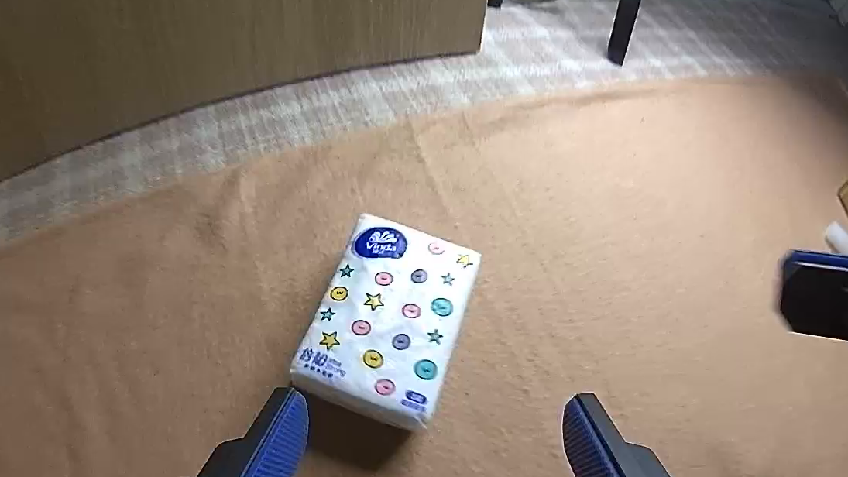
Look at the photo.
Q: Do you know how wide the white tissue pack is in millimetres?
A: 54 mm
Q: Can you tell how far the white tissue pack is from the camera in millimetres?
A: 173 mm
